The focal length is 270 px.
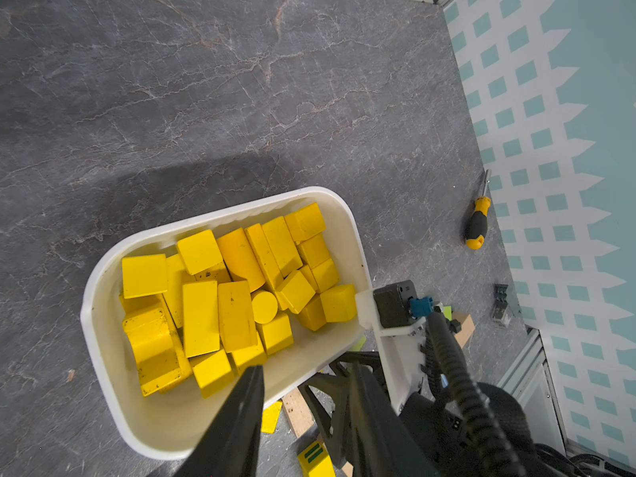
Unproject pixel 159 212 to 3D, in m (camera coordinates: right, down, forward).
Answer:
(-0.156, -0.024, 0.250)

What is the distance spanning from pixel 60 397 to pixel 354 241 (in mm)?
290

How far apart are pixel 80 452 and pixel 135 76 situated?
31.4cm

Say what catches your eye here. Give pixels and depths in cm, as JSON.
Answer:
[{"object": "white tray", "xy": [93, 289], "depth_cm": 17.1}]

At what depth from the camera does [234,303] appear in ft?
0.807

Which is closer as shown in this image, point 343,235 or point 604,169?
point 343,235

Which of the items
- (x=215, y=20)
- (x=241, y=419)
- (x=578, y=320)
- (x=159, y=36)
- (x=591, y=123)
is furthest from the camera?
(x=578, y=320)

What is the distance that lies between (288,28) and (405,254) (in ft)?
1.140

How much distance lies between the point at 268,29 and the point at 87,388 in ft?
1.327

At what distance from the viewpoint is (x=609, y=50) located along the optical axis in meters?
0.435

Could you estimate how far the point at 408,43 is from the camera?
0.480 metres

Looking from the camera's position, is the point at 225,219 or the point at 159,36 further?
the point at 159,36

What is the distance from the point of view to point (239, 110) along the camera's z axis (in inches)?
11.84

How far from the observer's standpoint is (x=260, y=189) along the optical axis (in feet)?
1.011

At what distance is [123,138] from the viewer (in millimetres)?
239

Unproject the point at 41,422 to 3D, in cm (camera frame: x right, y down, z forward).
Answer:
(-21.7, 13.4, 19.9)

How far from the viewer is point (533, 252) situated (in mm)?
608

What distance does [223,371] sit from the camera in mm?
246
